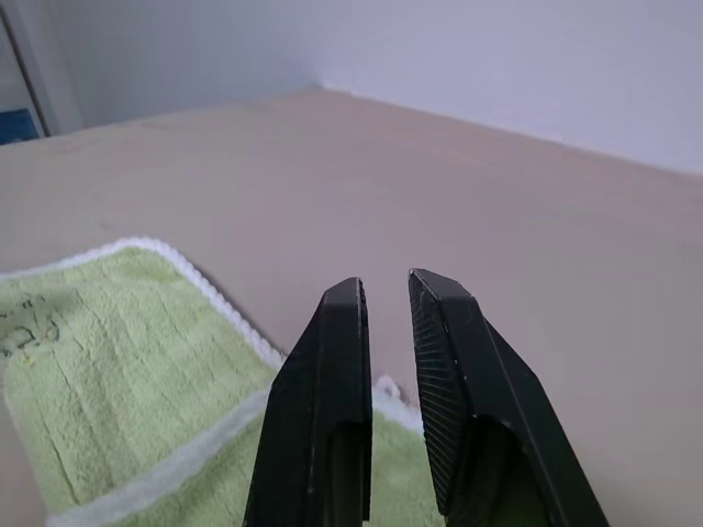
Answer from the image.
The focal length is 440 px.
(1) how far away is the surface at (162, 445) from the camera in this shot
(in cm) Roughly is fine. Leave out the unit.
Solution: 20
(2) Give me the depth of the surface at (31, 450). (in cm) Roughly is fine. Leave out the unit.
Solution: 19
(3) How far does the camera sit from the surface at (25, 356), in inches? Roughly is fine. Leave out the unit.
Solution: 9
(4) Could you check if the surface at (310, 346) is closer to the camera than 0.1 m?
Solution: Yes.
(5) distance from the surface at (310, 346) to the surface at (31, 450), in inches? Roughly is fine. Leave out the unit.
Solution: 8
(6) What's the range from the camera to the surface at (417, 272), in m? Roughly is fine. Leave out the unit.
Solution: 0.10
